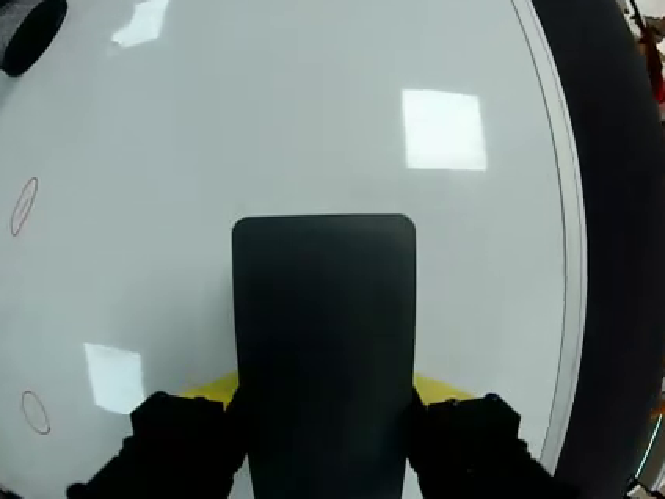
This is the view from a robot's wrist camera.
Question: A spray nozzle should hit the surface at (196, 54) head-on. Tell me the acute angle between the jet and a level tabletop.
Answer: 90 deg.

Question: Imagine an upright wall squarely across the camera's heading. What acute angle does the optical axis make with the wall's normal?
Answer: 90 deg.

